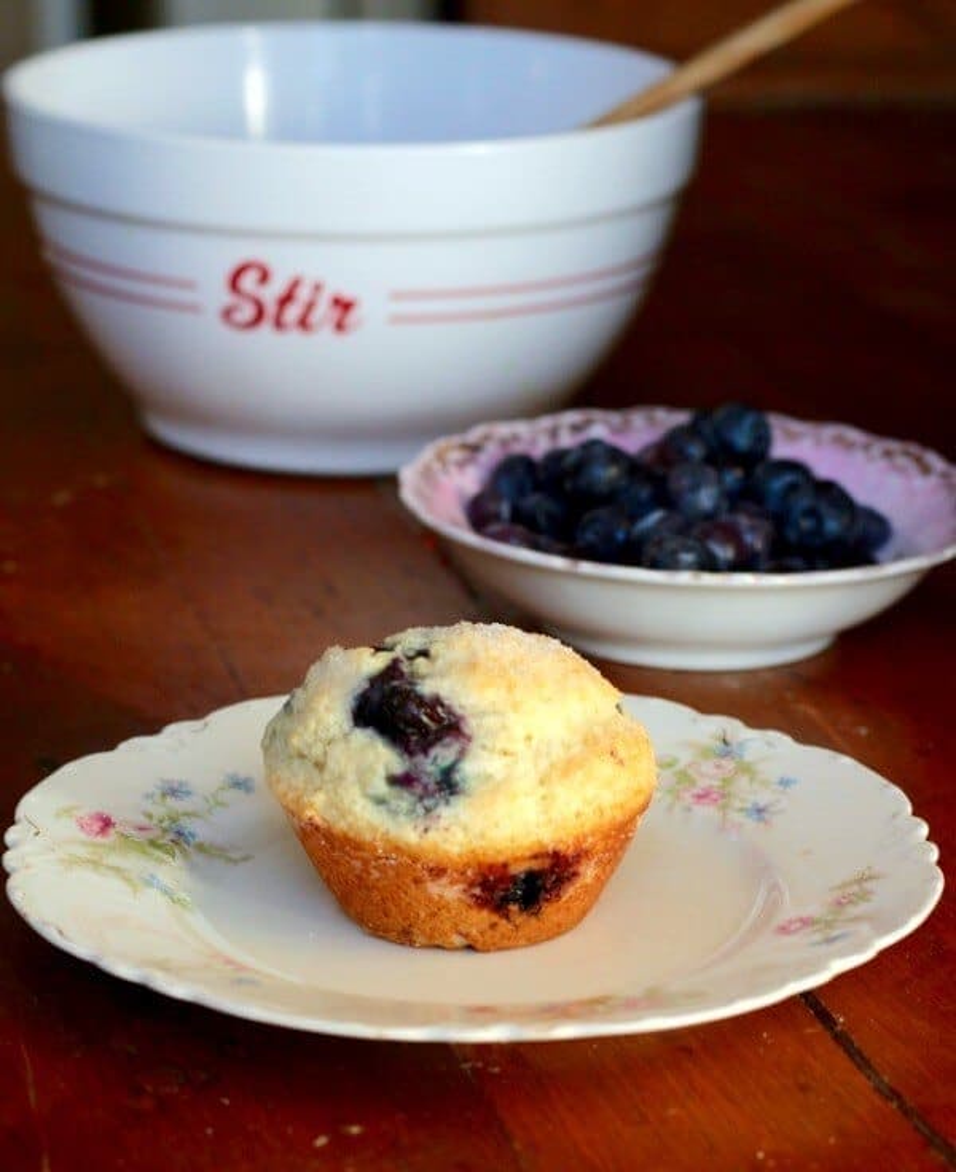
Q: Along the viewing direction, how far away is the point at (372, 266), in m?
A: That's 0.882 m.
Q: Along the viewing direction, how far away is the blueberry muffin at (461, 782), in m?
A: That's 0.607 m.
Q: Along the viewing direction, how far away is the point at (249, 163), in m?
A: That's 0.862 m.
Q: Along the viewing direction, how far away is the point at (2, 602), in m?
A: That's 0.828 m.
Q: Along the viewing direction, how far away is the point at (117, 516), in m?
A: That's 0.902 m.
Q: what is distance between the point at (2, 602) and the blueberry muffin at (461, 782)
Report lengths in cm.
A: Estimated: 25.2 cm.
